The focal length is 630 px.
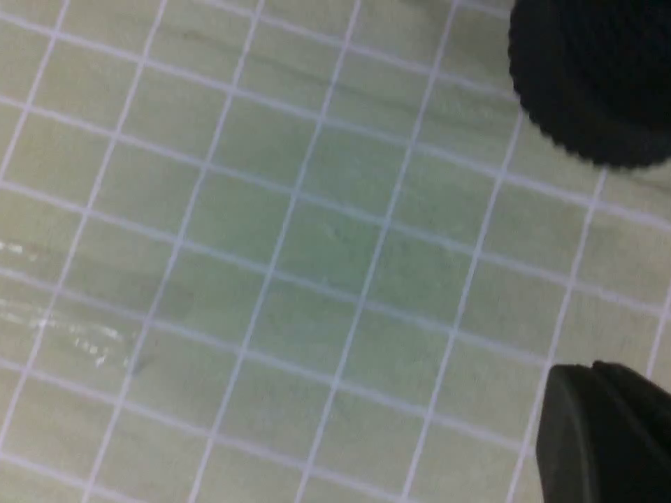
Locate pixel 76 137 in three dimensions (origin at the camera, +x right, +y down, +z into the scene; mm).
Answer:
(-133, -58, 327)

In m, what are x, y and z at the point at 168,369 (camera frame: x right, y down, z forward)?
(-0.081, 0.058, 0.309)

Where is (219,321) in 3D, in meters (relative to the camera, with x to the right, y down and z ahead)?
(-0.057, 0.034, 0.312)

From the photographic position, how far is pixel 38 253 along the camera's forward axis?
318 millimetres

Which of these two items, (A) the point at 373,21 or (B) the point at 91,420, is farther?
(A) the point at 373,21

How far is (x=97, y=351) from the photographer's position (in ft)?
1.02

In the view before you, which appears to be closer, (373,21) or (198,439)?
(198,439)

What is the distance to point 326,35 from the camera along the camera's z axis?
334 mm

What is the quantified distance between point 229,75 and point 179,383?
15.9cm

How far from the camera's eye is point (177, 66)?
0.33m

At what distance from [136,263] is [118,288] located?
1.5cm

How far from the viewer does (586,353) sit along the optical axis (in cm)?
30.8

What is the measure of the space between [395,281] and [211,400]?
10.7 centimetres

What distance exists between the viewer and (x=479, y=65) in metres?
0.33

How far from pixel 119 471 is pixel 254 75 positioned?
8.21 inches

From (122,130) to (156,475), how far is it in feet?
0.57

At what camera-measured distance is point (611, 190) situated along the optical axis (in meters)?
0.32

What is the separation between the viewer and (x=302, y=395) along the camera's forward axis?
1.006 ft

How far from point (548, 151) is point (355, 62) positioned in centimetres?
10.9

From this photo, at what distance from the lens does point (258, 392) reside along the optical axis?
0.31 metres
